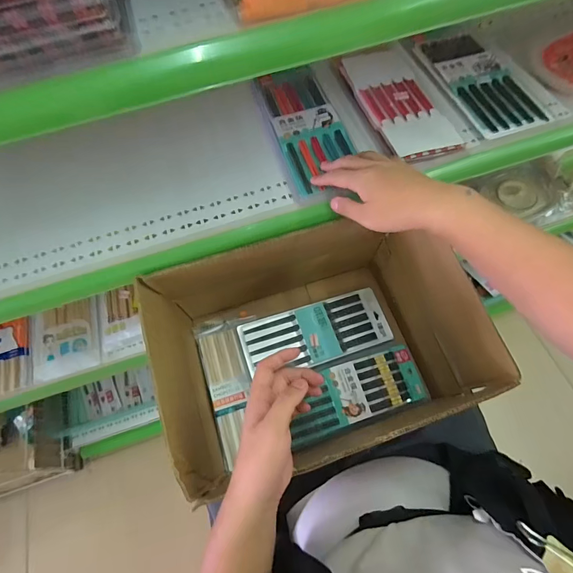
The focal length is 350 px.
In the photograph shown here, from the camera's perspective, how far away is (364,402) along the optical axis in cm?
63.2

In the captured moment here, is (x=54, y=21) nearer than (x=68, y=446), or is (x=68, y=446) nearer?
(x=54, y=21)

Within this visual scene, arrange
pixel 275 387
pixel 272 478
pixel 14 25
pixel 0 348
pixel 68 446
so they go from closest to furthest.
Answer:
1. pixel 14 25
2. pixel 272 478
3. pixel 275 387
4. pixel 0 348
5. pixel 68 446

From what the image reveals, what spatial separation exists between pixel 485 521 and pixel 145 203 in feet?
1.825

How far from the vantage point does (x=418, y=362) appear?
0.712m

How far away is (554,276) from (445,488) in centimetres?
30.5

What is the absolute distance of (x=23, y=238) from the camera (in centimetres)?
50.6

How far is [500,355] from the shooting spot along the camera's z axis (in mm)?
446

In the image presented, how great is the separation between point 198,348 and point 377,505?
0.408m

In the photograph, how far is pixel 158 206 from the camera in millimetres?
519

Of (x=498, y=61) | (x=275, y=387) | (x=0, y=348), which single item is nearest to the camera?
(x=275, y=387)

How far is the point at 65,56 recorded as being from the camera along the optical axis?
0.262 m

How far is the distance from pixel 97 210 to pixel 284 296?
397mm

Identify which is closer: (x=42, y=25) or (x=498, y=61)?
(x=42, y=25)

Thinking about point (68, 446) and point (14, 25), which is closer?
point (14, 25)

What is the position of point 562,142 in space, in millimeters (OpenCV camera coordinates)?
(422, -220, 535)

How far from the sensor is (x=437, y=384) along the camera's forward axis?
653 millimetres

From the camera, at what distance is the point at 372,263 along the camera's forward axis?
0.774m

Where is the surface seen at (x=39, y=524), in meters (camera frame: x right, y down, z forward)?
(-0.816, 0.786, 1.175)

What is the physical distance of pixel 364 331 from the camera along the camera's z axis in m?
0.701

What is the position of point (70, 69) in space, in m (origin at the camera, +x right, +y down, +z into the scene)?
(-0.169, -0.169, 0.276)

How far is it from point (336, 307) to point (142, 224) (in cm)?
39.0

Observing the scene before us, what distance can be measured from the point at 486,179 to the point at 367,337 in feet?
1.747
